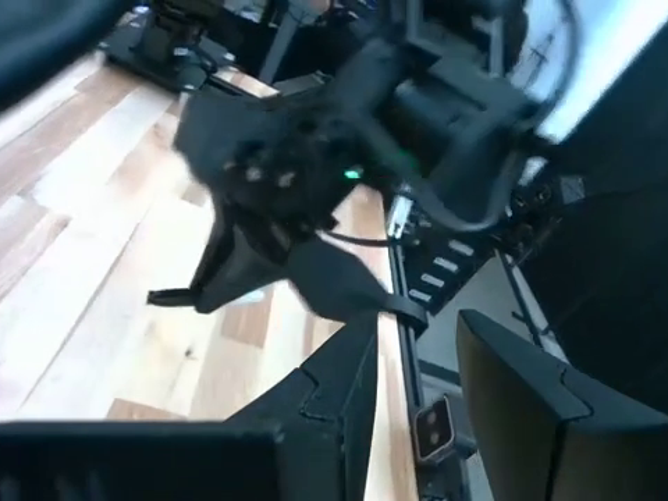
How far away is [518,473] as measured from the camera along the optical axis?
70mm

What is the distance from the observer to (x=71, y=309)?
1.096ft

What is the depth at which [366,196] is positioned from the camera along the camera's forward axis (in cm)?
68.2

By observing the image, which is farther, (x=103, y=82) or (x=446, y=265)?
(x=446, y=265)

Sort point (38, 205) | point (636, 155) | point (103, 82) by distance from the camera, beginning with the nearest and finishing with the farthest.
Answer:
point (38, 205) → point (103, 82) → point (636, 155)

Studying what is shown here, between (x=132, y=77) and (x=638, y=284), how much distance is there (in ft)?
7.32

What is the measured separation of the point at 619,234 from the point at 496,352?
2552 millimetres

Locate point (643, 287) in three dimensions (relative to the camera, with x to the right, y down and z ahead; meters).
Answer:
(1.449, 0.173, 1.961)

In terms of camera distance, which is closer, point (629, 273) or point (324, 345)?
point (324, 345)

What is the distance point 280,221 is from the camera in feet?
0.86

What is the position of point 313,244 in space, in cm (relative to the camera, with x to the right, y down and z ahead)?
(-1.1, -0.3, 25.4)

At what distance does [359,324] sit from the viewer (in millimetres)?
96

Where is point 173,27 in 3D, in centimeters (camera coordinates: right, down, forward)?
(-20.1, -28.1, 59.0)

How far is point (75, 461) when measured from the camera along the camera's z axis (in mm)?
38

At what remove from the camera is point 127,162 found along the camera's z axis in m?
0.48

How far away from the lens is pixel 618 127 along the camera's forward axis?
94.29 inches

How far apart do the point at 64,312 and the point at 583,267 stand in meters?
2.54

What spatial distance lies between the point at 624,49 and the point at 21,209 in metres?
3.18

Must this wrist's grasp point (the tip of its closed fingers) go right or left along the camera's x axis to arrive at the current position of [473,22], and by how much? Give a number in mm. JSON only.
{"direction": "right", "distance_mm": 56}

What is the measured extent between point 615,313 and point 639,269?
24.2cm

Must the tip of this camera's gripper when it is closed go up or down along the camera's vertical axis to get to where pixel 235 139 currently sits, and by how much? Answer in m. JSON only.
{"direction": "up", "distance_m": 0.073}

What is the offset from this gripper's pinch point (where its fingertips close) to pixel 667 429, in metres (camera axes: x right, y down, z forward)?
(0.009, -0.004, -0.070)

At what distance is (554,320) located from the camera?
2426 millimetres

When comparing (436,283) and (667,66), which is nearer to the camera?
(436,283)

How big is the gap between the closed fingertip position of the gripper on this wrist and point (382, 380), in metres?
0.33

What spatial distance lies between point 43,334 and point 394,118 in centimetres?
26.5

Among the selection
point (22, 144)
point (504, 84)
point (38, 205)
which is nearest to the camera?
point (504, 84)
